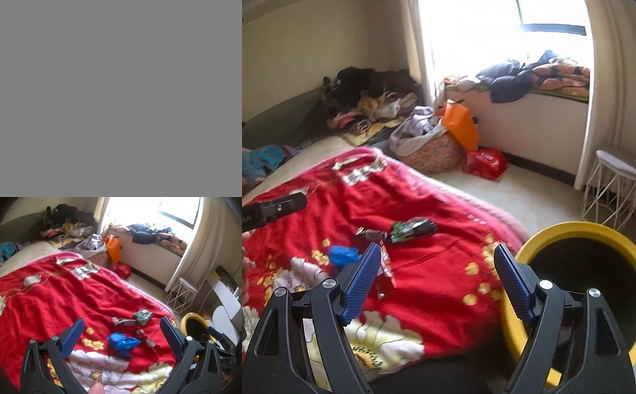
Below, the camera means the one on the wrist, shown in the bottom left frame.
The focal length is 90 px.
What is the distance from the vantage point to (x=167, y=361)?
7.30 inches

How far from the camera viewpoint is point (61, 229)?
3.156 feet

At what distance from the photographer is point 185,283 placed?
91.2 centimetres

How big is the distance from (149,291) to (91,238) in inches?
47.08

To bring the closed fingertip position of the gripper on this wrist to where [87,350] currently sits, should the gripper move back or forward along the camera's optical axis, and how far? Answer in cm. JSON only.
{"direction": "forward", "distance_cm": 3.4}

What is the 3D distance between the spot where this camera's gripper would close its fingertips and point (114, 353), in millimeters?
114

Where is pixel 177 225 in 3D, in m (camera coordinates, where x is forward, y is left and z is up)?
(1.032, -0.948, 1.148)

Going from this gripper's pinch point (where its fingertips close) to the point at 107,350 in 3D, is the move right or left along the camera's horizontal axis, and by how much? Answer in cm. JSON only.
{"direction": "left", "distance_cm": 2.9}

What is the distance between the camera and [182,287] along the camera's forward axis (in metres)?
1.02

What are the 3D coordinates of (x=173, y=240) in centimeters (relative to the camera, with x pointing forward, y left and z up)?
(105.4, -78.5, 78.4)

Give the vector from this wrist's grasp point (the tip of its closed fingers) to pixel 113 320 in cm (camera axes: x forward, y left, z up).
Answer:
(11.4, 2.1, -3.9)

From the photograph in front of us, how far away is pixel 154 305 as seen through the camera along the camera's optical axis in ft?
1.15

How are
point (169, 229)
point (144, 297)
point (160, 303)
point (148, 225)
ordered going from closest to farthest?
1. point (144, 297)
2. point (160, 303)
3. point (169, 229)
4. point (148, 225)

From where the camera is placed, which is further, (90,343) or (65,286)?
(65,286)

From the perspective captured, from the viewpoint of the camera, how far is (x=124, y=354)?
0.571 ft

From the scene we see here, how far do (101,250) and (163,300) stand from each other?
45.41 inches

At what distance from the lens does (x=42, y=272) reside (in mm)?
321

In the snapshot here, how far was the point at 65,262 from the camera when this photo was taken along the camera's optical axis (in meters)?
0.41

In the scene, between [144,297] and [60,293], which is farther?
[144,297]

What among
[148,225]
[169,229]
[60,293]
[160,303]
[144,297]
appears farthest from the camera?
[148,225]

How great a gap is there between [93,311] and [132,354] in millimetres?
157

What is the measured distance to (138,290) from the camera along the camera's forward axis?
428 millimetres

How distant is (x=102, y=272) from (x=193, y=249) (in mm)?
1185

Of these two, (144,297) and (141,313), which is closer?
(141,313)

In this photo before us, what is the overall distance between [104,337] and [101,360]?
0.07 meters

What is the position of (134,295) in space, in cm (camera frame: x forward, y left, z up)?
(35.4, -5.1, -0.6)

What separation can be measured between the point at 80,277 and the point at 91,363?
0.32 m
